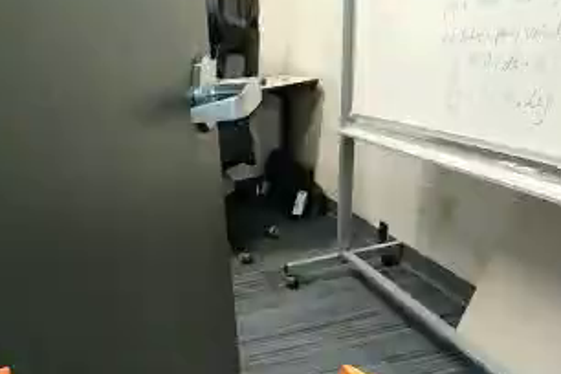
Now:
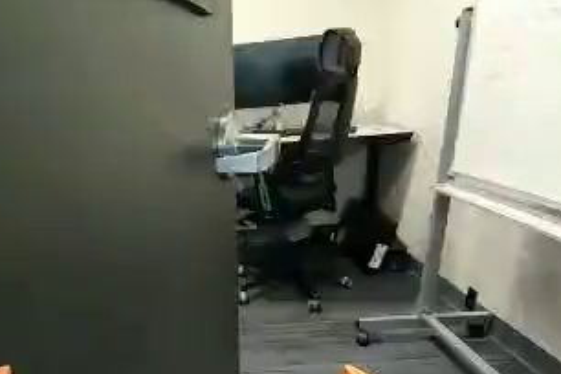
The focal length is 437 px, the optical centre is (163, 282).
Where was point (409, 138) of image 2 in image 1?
[315, 85]
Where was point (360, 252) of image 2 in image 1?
[283, 200]
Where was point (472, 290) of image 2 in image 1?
[382, 224]
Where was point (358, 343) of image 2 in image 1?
[289, 287]
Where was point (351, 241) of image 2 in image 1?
[274, 191]
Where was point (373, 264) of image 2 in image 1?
[296, 211]
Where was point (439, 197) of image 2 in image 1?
[344, 139]
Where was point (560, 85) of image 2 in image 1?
[434, 20]
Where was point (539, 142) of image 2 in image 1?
[422, 76]
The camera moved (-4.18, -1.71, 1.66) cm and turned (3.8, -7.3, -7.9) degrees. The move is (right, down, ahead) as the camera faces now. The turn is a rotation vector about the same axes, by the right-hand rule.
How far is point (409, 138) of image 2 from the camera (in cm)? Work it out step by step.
In image 1: (315, 85)
Lens distortion: small
Without the rotation = (315, 85) rotated by (-3.8, 7.3, 7.9) degrees = (401, 136)
Parallax in x = 401 - 409 = -8 px, too small to triangulate
Depth by eye: about 243.3 cm
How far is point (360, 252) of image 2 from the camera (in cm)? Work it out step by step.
In image 1: (283, 200)
Lens distortion: small
Without the rotation = (283, 200) rotated by (-3.8, 7.3, 7.9) degrees = (353, 248)
Parallax in x = 353 - 360 = -7 px, too small to triangulate
Depth by eye: about 270.9 cm
